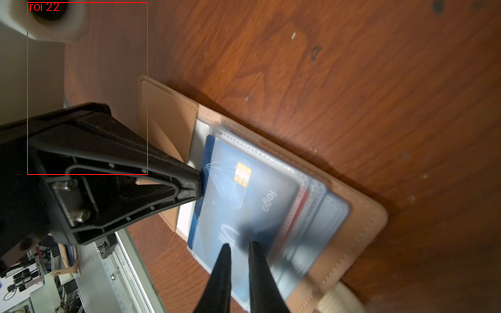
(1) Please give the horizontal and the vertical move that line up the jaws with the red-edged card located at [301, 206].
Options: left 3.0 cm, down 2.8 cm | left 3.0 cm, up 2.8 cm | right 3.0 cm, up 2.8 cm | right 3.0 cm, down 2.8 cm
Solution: right 3.0 cm, up 2.8 cm
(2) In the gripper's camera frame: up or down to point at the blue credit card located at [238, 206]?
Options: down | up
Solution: up
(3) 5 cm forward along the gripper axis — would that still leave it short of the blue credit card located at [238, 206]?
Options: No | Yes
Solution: No
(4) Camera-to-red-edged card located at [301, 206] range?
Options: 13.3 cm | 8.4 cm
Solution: 8.4 cm
